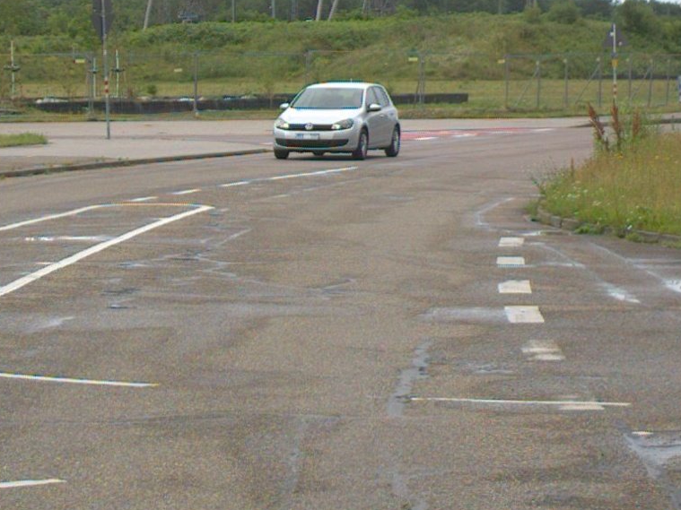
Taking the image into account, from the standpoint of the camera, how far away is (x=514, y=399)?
15.8m

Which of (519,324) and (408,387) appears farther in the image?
(519,324)

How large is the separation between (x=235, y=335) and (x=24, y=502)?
7.96 m

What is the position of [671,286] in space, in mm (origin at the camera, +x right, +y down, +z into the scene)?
(2644, 246, 24714)

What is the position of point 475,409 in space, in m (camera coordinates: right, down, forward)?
(0.67, 0.76, 15.28)

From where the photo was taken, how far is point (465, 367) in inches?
697

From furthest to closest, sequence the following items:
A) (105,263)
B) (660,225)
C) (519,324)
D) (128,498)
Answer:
(660,225), (105,263), (519,324), (128,498)

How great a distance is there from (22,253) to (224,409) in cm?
1228

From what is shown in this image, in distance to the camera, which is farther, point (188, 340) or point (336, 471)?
point (188, 340)

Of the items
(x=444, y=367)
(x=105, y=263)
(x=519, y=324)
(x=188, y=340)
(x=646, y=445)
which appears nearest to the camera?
(x=646, y=445)

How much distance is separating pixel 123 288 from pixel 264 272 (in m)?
2.05

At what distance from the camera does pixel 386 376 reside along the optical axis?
56.0 feet

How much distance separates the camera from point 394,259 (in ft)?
88.9

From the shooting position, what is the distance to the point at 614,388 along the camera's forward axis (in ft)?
53.5

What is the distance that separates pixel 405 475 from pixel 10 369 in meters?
4.91

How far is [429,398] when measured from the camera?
1599 centimetres

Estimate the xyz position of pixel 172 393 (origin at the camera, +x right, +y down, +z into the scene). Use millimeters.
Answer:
(-867, 708, 15899)

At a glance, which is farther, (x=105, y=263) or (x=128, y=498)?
(x=105, y=263)

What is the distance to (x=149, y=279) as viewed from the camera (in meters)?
24.7

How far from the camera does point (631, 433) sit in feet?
46.4

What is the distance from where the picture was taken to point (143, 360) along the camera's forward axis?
58.5 ft

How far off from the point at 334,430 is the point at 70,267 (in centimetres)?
1150

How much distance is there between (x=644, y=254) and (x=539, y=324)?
307 inches
